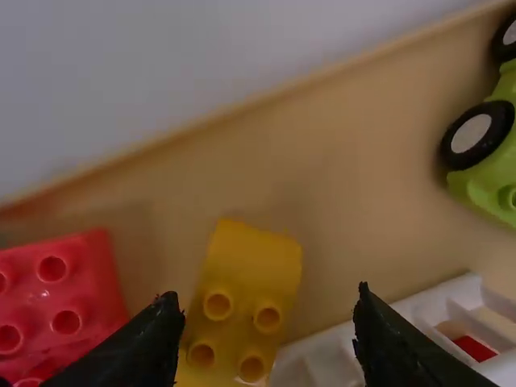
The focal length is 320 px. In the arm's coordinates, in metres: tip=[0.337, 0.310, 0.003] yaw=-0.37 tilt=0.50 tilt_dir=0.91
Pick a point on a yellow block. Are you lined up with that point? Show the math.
Yellow block: at (242, 275)
Going straight down, the gripper lands at: (265, 308)
Gap right in the picture ≈ -0.006 m
Gap up in the picture ≈ 0.010 m
Picture right, in the arm's axes = (cos(yaw), sin(yaw)) = (cos(-0.37), sin(-0.37)) = (0.932, -0.362)
Picture up, in the arm's axes = (-sin(yaw), cos(yaw)) = (0.362, 0.932)
Move = gap right * picture right + gap up * picture up = -0.006 * (0.932, -0.362) + 0.010 * (0.362, 0.932) = (-0.002, 0.011) m
New position = tip + move = (0.337, 0.310) + (-0.002, 0.011) = (0.335, 0.321) m
Distance to move = sqrt((-0.002)^2 + 0.011^2) = 0.011 m
Lined up (within 0.02 m)? 0.011 < 0.02, so yes
